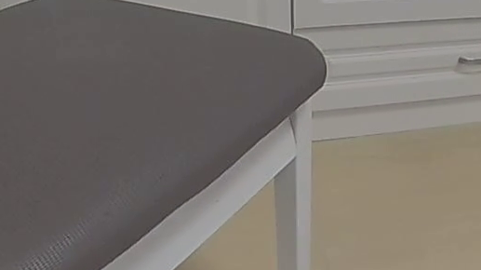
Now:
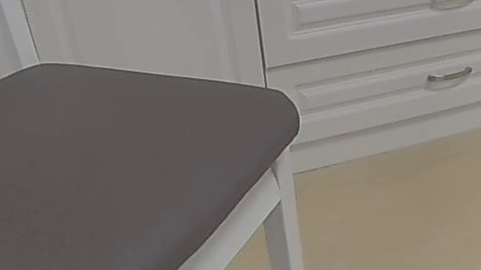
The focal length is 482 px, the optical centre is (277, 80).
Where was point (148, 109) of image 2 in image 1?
[167, 43]
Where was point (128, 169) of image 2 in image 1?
[137, 100]
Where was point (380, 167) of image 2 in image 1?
[398, 145]
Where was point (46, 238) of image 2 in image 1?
[37, 160]
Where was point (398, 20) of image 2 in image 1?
out of view
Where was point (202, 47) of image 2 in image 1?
[231, 0]
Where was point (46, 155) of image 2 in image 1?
[52, 78]
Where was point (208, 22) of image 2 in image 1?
out of view
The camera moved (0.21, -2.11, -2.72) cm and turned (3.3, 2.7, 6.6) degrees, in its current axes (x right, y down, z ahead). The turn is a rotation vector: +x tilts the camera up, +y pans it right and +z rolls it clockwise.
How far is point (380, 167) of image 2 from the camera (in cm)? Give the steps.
Match in image 1: (398, 145)
Lens distortion: small
Without the rotation = (398, 145) rotated by (-3.3, -2.7, -6.6) degrees = (383, 160)
Disparity in y = 160 - 167 = -7 px, too small to triangulate
Depth by eye ≈ 102.9 cm
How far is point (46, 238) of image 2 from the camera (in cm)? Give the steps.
Match in image 1: (37, 160)
Lens distortion: too large to triangulate
Depth by eye ≈ 25.8 cm
